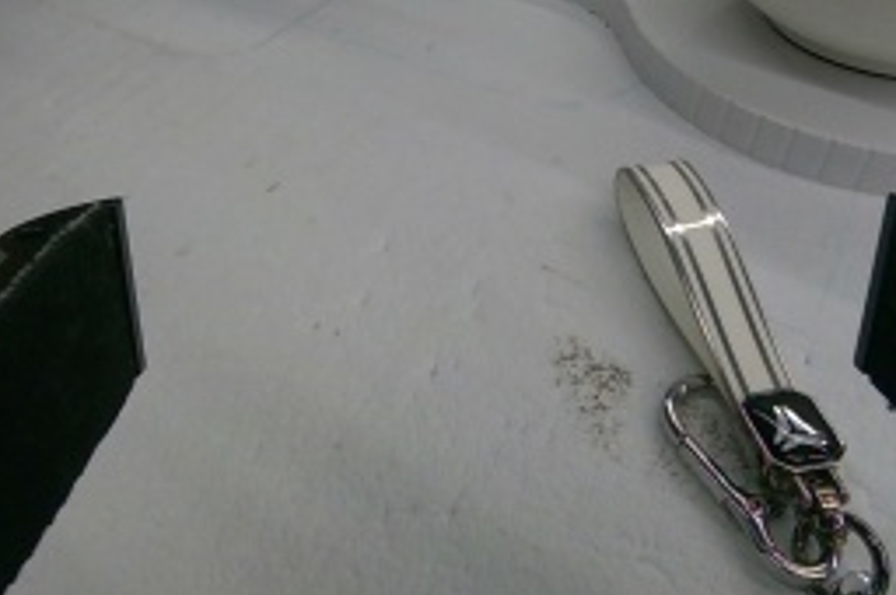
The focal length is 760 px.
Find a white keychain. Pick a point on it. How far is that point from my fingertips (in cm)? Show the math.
Where the fingertips would meet: at (475, 253), depth ~ 11.2 cm
White keychain: at (670, 215), depth ~ 18.4 cm
Ahead = object depth - fingertip depth = 18.4 - 11.2 = 7.2 cm
Right of the fingertips ~ 5.3 cm
Down from the fingertips ~ -0.4 cm
Distance = sqrt(ahead**2 + right**2 + down**2) = sqrt(7.2**2 + 5.3**2 + (-0.4)**2) = 8.9 cm
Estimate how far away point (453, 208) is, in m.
0.217
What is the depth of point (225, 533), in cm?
15.2
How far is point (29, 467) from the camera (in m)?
0.074
